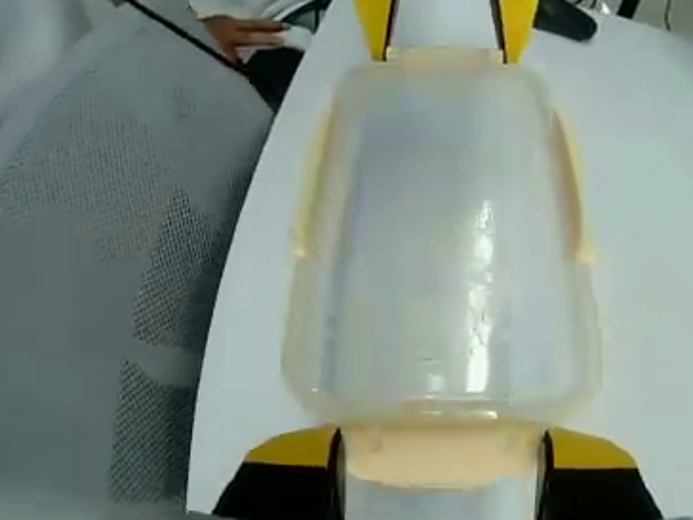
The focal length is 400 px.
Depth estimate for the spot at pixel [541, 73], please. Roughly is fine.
Approximately 34 centimeters.
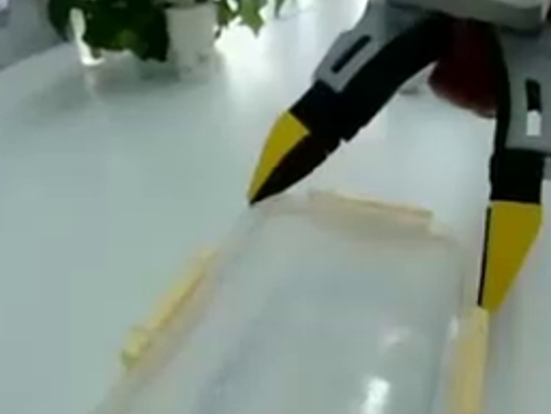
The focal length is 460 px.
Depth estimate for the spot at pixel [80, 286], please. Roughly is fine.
Approximately 28 centimeters.
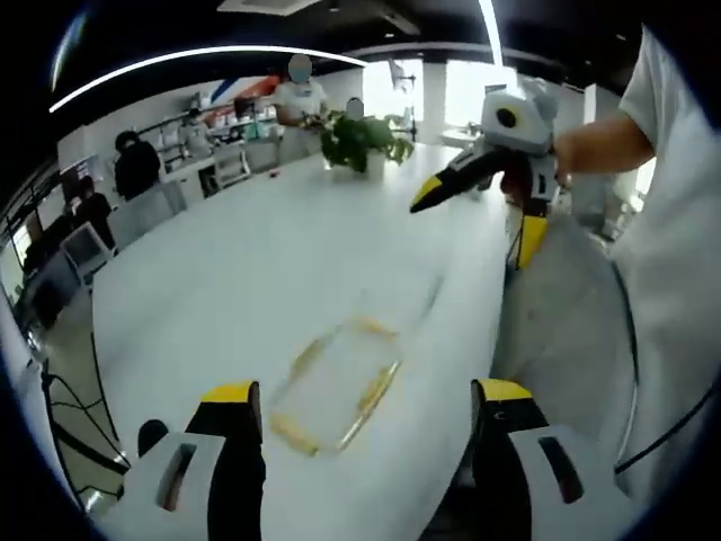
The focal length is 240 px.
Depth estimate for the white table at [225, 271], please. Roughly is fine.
Approximately 45 centimeters.
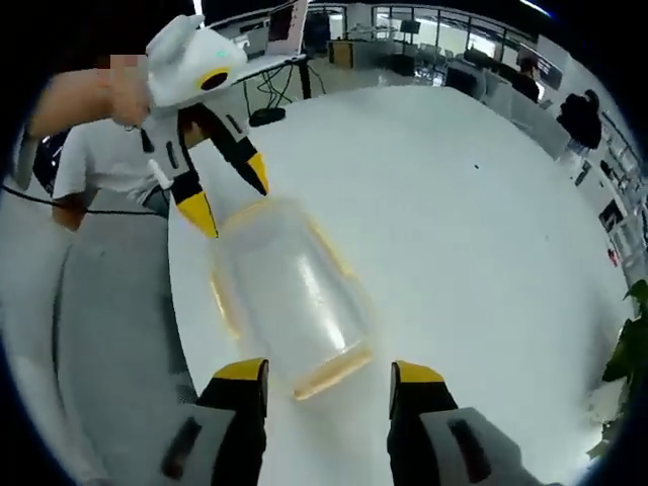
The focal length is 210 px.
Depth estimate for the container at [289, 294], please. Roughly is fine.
Approximately 24 centimeters.
